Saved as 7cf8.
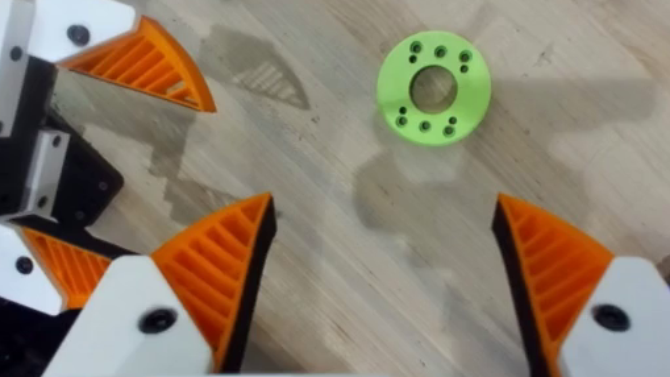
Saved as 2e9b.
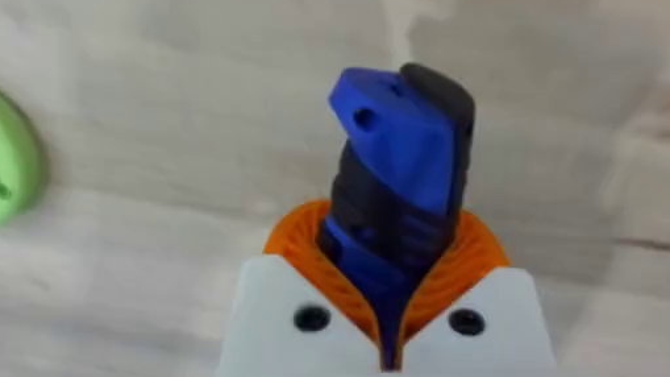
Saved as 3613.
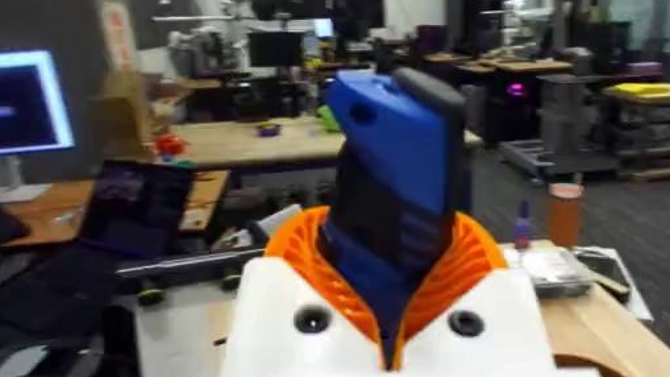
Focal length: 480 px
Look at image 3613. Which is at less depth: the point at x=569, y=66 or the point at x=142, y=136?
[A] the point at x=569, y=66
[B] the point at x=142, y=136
[B]
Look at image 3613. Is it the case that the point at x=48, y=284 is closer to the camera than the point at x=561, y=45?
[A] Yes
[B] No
[A]
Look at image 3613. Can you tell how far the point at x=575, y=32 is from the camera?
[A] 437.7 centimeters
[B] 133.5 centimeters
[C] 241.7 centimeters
[A]
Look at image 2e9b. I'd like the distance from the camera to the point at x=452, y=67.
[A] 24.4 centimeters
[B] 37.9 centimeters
[A]
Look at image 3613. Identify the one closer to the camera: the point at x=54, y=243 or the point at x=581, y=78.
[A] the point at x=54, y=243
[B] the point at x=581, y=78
[A]
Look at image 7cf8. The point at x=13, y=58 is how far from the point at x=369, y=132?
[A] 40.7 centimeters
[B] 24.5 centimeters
[B]
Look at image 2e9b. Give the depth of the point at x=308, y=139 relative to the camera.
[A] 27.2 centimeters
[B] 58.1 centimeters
[A]
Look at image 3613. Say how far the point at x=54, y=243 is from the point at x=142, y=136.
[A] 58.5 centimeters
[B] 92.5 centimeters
[B]
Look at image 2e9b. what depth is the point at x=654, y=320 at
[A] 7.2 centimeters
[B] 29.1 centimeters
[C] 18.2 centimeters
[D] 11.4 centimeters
[B]
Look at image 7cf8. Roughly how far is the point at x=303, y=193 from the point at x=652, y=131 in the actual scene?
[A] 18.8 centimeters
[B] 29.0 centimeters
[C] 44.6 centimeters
[B]
